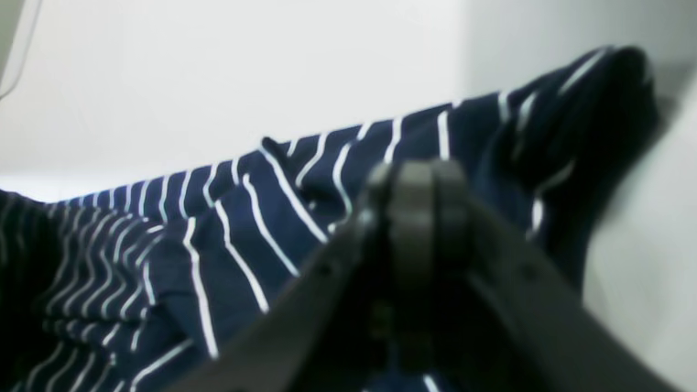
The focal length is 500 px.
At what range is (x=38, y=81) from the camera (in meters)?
0.623

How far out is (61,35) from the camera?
2.009 feet

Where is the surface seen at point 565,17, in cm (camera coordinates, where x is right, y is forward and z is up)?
(9.5, 21.2, 7.8)

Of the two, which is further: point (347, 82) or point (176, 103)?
point (176, 103)

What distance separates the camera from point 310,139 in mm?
280

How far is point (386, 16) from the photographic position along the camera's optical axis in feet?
0.936

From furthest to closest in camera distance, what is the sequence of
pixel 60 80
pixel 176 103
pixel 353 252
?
pixel 60 80, pixel 176 103, pixel 353 252

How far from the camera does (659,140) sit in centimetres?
17.3

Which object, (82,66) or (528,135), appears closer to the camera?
(528,135)

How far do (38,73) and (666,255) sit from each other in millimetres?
677

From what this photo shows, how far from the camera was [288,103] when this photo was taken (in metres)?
0.320

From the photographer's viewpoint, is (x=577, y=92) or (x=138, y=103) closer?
(x=577, y=92)

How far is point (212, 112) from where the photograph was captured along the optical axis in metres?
0.371

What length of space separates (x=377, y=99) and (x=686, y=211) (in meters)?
0.161

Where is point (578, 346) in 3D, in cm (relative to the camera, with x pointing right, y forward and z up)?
(3.1, 6.3, -2.0)

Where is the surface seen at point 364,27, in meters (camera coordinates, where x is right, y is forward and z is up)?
(0.011, 0.294, 0.096)

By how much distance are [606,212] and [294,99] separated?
200mm

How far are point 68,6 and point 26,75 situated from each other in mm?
102

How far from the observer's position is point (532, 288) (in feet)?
0.249

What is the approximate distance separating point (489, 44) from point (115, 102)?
35.8cm

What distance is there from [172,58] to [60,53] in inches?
9.59

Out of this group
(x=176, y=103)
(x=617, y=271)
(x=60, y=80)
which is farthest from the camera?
(x=60, y=80)

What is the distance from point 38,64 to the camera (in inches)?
25.29
